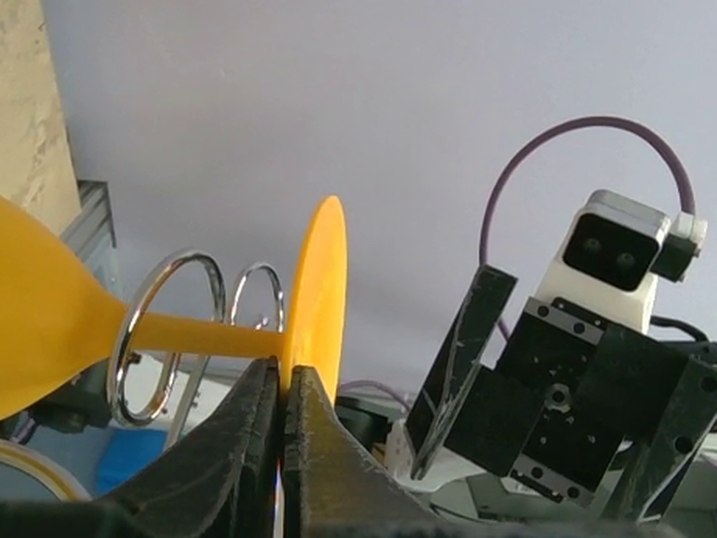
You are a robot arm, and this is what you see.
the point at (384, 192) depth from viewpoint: 0.795 metres
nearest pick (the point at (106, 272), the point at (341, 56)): the point at (341, 56)
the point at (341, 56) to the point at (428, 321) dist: 0.366 metres
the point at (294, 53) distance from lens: 0.714 metres
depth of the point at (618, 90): 0.697 metres
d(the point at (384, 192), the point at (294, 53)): 0.190 metres
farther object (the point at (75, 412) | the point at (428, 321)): the point at (428, 321)
